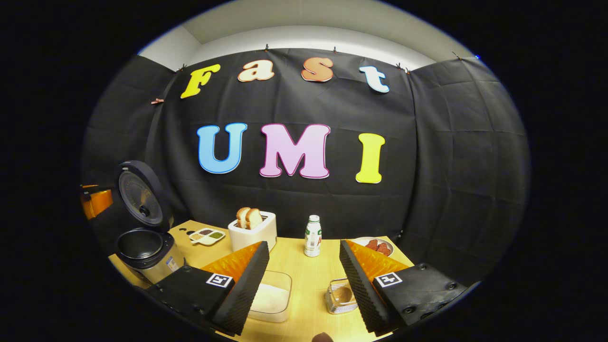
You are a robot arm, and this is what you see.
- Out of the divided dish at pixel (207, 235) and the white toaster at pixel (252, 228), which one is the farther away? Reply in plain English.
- The divided dish, by depth.
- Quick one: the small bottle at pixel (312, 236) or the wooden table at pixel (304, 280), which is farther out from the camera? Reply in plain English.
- The small bottle is farther.
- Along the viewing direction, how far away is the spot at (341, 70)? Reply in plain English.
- 78.6 centimetres from the camera.
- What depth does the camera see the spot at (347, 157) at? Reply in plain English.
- Its depth is about 81.1 centimetres.
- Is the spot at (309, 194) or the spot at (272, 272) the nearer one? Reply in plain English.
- The spot at (272, 272) is closest.
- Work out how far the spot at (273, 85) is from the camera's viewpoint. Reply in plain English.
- It's roughly 75.9 centimetres from the lens.
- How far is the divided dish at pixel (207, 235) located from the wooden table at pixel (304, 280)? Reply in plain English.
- My estimate is 51.6 centimetres.
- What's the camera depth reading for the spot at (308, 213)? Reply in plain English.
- About 81.5 centimetres from the camera.
